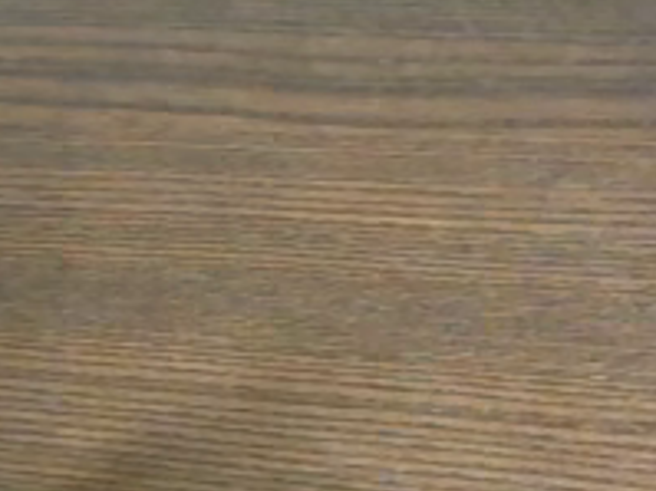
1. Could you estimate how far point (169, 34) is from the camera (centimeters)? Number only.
27.4
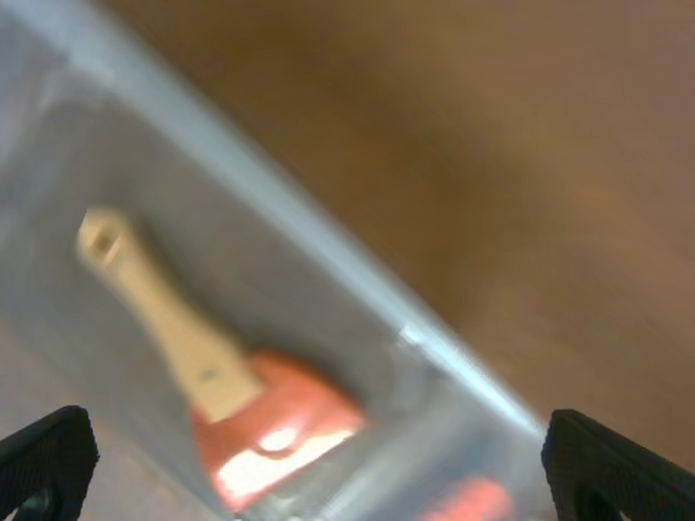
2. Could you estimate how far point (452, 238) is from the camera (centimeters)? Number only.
27.6
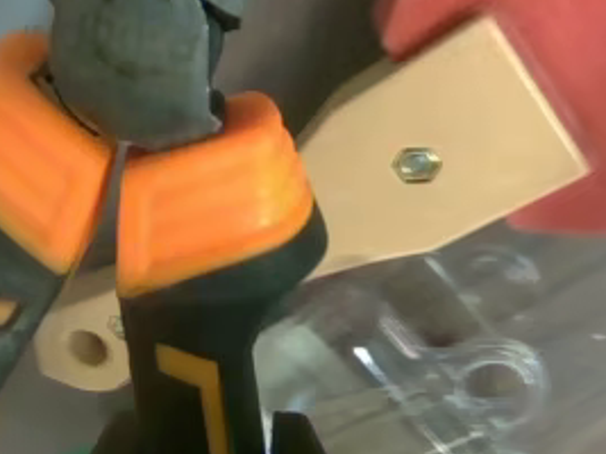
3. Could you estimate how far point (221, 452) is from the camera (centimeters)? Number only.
7.4
